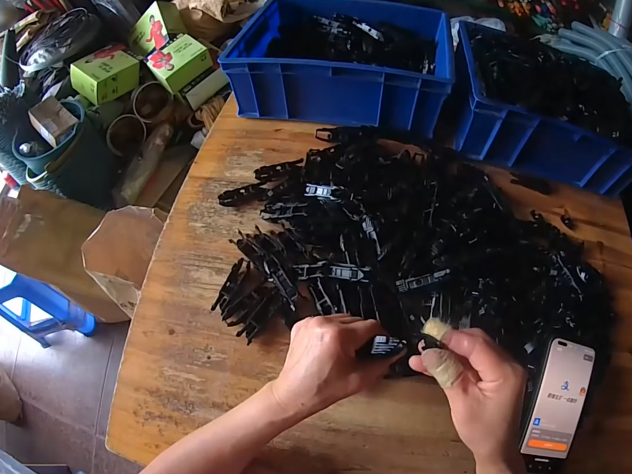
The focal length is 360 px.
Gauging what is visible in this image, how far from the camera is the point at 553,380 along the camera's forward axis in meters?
0.306

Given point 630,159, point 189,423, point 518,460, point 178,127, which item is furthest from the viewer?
point 178,127

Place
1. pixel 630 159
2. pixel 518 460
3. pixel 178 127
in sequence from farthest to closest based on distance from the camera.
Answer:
pixel 178 127 → pixel 630 159 → pixel 518 460

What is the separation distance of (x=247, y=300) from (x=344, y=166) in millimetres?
223

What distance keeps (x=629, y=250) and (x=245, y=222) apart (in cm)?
62.2

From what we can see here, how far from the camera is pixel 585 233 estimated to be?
1.435 ft

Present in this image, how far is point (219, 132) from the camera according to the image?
565 millimetres

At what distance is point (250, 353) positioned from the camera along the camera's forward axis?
383 mm

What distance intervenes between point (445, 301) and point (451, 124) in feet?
0.982

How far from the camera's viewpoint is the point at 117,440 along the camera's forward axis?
0.332 m

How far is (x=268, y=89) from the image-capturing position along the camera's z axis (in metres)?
0.506

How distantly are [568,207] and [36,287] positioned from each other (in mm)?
1588

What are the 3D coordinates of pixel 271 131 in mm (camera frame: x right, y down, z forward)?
(-74, -171, 554)

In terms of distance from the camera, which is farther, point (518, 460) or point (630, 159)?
point (630, 159)

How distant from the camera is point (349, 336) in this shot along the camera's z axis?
272 millimetres

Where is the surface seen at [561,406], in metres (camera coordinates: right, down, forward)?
(0.278, 0.187, 0.296)

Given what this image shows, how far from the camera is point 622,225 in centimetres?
44.8

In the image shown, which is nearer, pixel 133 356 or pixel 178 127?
pixel 133 356

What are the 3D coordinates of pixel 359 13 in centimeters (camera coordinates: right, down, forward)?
(7.0, -43.3, 57.6)

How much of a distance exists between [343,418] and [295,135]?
0.414m

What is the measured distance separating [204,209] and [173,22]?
3.876 ft

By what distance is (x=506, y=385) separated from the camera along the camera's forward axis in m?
0.209

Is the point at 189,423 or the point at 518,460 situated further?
the point at 189,423
